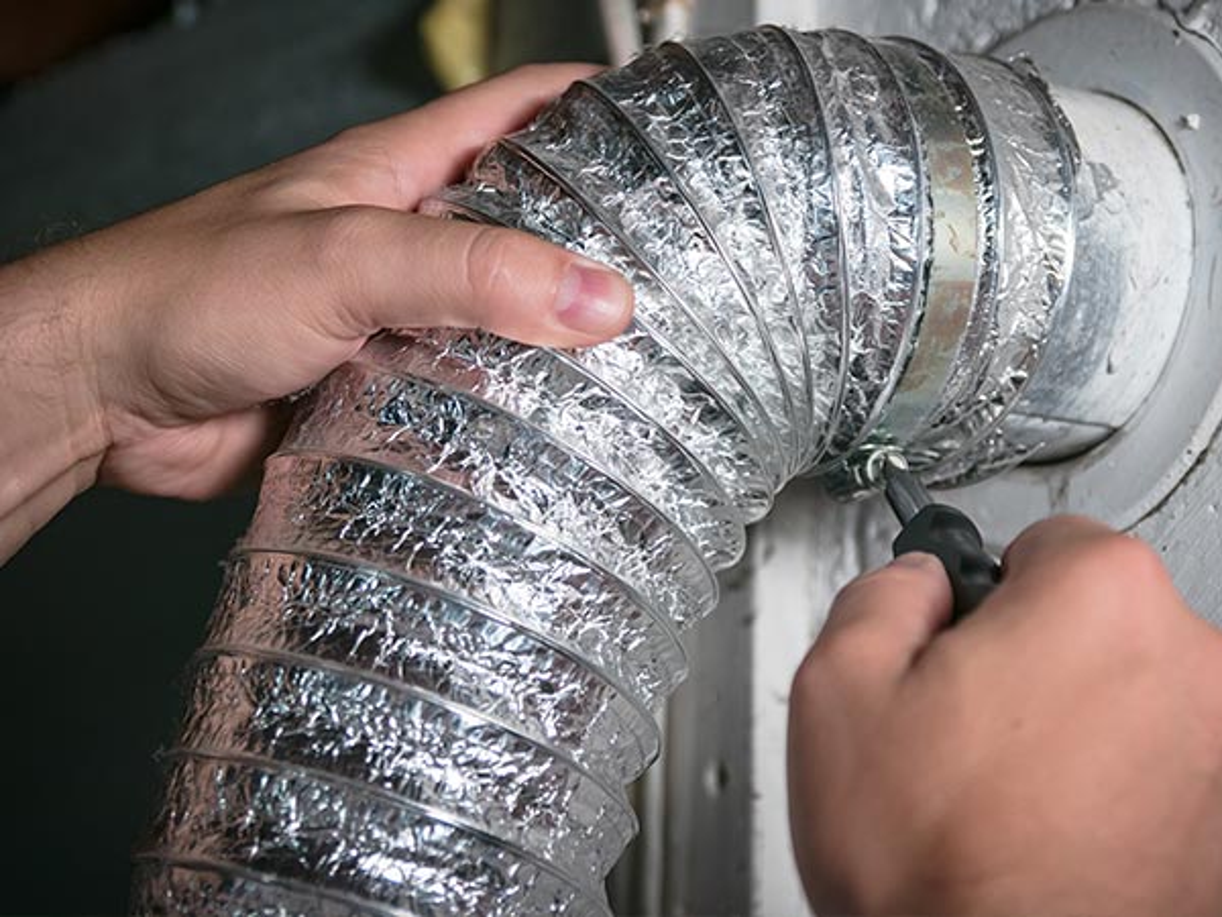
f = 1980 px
Depth of the screwdriver near (x=939, y=536) from the viewer? In cm, please. Just the number.
45.8
